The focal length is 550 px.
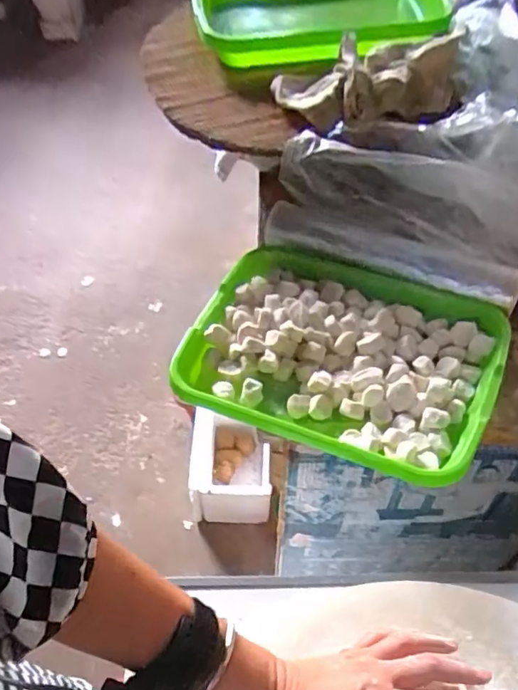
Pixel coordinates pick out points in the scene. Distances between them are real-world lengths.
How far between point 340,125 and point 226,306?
0.718 ft

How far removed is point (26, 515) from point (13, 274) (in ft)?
6.350

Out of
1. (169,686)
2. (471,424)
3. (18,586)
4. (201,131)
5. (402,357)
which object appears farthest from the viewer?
(201,131)

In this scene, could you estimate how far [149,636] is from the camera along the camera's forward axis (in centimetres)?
32.8

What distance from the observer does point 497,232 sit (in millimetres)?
660

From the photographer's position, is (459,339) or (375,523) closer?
(459,339)

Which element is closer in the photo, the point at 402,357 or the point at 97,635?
the point at 97,635

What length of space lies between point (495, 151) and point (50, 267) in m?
1.656

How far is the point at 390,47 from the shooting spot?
731 mm

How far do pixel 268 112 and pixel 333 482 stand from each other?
44.5 centimetres

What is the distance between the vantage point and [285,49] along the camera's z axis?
2.573 feet

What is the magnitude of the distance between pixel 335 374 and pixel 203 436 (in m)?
0.763

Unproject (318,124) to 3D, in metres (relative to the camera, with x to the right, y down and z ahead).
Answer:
(0.065, -0.225, 0.704)

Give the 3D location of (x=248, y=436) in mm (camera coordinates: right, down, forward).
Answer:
(-28, 248, 1423)

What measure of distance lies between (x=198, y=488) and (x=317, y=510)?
21.27 inches

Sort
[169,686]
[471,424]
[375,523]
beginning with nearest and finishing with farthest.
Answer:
1. [169,686]
2. [471,424]
3. [375,523]

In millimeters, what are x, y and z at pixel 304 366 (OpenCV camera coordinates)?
(49, 31, 610)

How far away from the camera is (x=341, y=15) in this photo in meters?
0.941

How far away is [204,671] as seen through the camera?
0.326m

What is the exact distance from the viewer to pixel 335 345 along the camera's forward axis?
0.617 metres

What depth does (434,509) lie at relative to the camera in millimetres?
768

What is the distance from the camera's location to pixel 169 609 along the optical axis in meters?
0.331

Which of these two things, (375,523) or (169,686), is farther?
(375,523)
